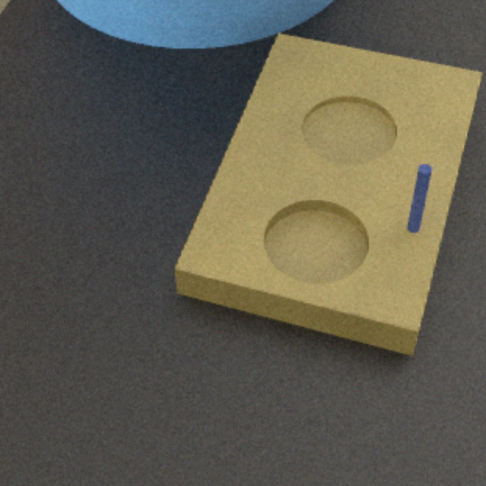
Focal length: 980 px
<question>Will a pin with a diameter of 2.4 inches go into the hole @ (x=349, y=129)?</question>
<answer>No.</answer>
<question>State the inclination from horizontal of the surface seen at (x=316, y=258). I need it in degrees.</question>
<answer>About 0°.</answer>
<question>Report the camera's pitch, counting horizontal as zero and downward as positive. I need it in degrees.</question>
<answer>About 53°.</answer>
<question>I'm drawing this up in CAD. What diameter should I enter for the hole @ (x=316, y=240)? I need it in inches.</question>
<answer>About 1.5 inches.</answer>
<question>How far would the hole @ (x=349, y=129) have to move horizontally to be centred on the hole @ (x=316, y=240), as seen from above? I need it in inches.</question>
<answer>About 2.2 inches.</answer>
